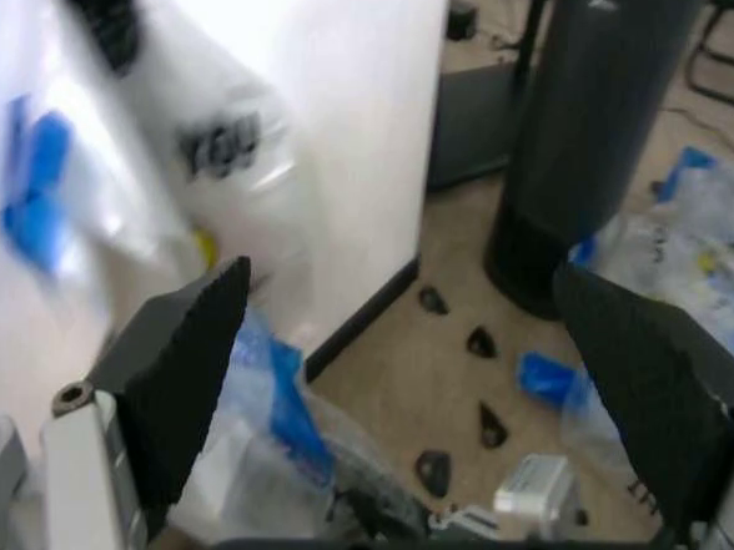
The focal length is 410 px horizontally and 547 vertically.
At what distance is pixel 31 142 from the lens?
0.258m

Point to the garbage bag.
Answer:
(262, 452)

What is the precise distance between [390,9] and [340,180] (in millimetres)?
191

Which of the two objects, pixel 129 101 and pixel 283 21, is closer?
pixel 129 101

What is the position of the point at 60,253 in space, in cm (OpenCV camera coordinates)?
(-20.9, -1.1, 27.4)

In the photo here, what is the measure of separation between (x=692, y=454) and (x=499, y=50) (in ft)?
6.441

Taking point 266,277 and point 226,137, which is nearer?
point 226,137

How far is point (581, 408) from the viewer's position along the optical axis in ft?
2.231

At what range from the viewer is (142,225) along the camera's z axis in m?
0.302

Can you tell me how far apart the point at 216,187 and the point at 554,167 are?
1.997 feet

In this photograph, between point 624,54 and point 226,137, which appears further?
point 624,54

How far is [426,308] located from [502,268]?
0.184 meters

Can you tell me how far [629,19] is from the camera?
1.969 feet

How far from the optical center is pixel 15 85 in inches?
11.72

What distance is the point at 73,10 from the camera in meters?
0.274

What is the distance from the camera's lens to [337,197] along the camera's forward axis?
62.9cm

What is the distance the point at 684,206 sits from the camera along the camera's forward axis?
2.513 ft

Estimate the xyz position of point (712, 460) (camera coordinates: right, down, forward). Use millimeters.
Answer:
(62, 25, 73)
